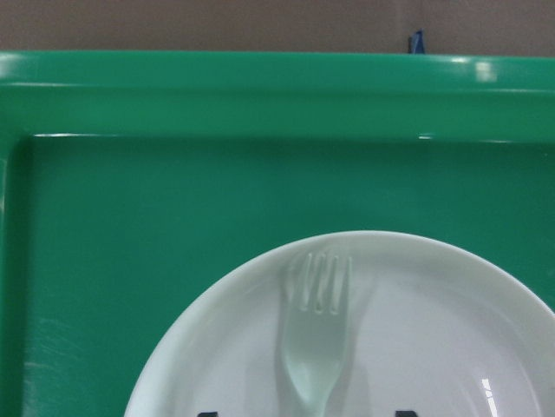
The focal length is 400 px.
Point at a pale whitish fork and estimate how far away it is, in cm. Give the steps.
Position in the image: (315, 326)
Edges: (283, 333), (346, 337)
Apparent span = √((346 − 283)² + (337 − 333)²) = 63 px
Physical span ≈ 2.6 cm
Depth = focal length × physical span ÷ apparent span = 400 × 2.6 ÷ 63 = 16.5 cm
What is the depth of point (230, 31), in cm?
18.3
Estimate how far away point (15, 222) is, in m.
0.173
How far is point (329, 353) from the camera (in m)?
0.166
